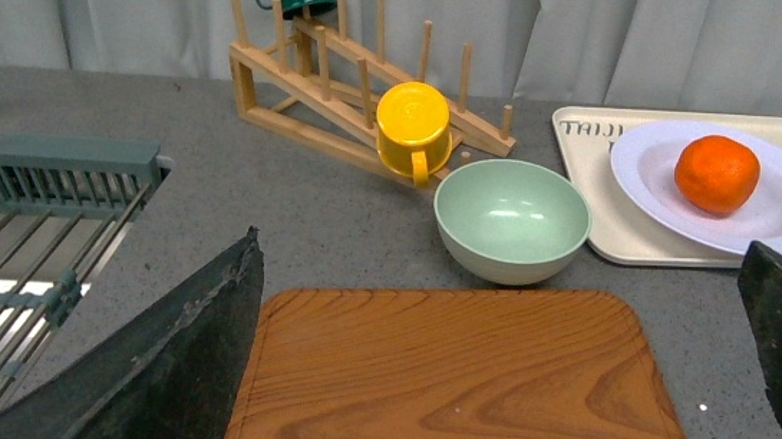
- Going by the picture from the wrist, should the gripper shift up or shift down to point at the wooden board at (373,386)?
Options: down | up
- down
- Test item: indicate whether the wooden board at (373,386) is located left or right of the gripper.
Options: right | left
- left
- Tell me how much farther the gripper must advance to line up with the wooden board at (373,386).
Options: 37.9 cm | 18.4 cm
- 18.4 cm
